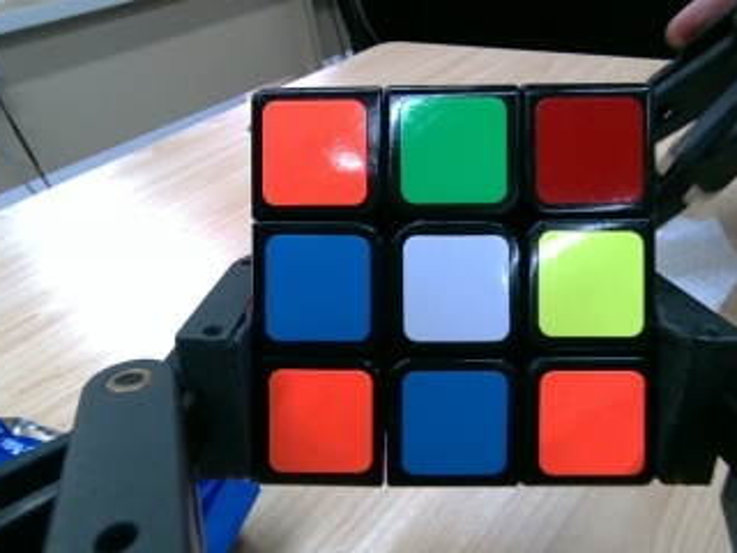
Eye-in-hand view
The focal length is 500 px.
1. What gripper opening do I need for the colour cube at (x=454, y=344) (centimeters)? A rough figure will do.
approx. 6 centimeters
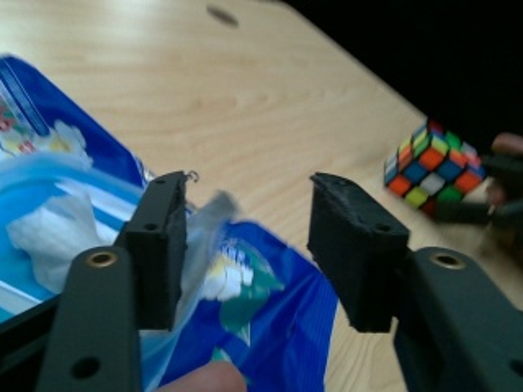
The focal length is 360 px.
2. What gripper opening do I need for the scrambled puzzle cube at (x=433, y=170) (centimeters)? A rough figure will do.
approx. 7 centimeters
